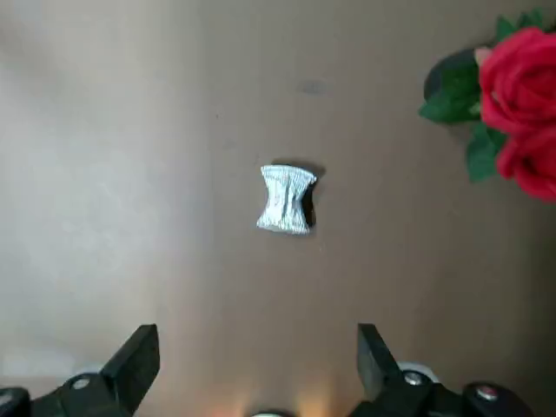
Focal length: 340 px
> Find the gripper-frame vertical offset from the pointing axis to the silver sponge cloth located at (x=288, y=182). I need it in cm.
Up 5.2 centimeters.
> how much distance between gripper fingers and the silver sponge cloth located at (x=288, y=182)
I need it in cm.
Roughly 43.2 centimeters.
